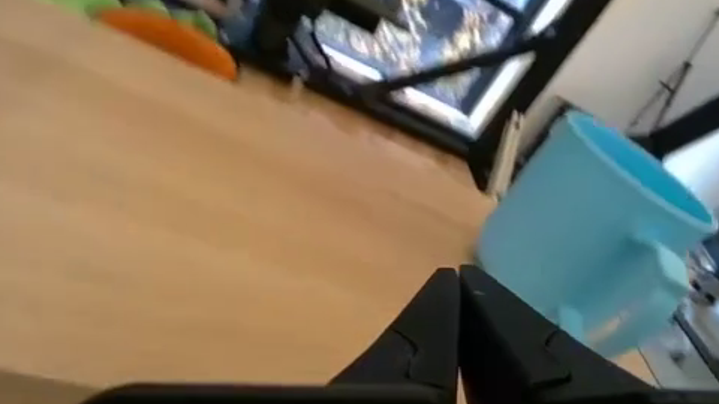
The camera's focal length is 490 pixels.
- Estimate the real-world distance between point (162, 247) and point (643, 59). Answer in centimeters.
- The segment joining point (162, 247) and point (643, 59) has a length of 361.3 cm.
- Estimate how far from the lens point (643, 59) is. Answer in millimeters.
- The distance from the camera to point (643, 59) is 3046 mm.
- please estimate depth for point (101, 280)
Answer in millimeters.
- The camera is separated from point (101, 280) by 155 mm.
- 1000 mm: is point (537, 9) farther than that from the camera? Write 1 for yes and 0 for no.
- 1
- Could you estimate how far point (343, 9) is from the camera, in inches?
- The camera is separated from point (343, 9) by 40.3 in.
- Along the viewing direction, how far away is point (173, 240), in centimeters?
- The range from the camera to point (173, 240) is 18.0 cm.
